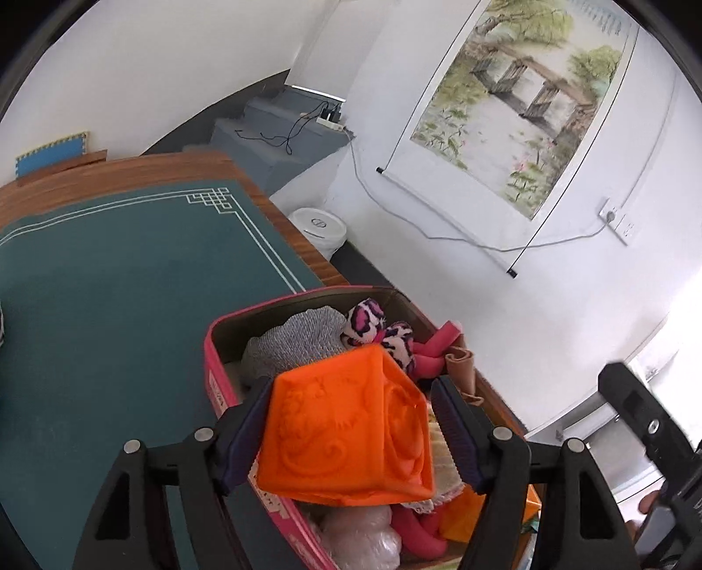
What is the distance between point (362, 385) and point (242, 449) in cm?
4.5

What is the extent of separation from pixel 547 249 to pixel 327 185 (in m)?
1.152

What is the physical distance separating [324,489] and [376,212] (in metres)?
1.318

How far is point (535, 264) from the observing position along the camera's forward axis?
2.808ft

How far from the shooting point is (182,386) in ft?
0.524

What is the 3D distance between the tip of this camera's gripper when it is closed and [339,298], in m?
0.098

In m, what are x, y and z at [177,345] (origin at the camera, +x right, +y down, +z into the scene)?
(-0.140, 0.029, 0.178)

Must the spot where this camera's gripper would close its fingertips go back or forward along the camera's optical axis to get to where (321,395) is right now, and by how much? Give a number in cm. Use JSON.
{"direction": "back", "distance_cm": 4.1}

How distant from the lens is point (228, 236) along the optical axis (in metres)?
0.293

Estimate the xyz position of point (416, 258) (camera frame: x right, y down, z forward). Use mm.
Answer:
(281, -231, 1204)

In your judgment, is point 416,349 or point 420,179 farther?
point 420,179

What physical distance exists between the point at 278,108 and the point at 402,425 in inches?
74.65

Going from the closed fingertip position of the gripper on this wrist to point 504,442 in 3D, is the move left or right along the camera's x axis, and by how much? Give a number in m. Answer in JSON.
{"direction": "right", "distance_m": 0.045}

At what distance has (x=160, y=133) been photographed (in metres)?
1.126

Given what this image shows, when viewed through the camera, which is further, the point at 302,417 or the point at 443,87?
the point at 443,87

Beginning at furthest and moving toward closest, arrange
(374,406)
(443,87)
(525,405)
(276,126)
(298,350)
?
(276,126) → (525,405) → (443,87) → (298,350) → (374,406)

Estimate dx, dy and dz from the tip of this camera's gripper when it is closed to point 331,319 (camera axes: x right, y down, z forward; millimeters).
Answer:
(-15, -28, 43)

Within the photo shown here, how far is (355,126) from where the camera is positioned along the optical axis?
119.2cm

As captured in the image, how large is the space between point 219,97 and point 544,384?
2488 mm

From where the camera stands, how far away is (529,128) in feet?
2.271

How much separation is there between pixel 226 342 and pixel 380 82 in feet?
4.804

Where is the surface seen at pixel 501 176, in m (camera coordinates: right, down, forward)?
(0.567, -0.512, 0.841)

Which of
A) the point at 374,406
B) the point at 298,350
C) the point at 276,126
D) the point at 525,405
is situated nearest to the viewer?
the point at 374,406

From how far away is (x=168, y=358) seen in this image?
6.59 inches

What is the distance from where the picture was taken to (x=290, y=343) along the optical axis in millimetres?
159

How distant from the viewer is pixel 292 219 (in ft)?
4.153
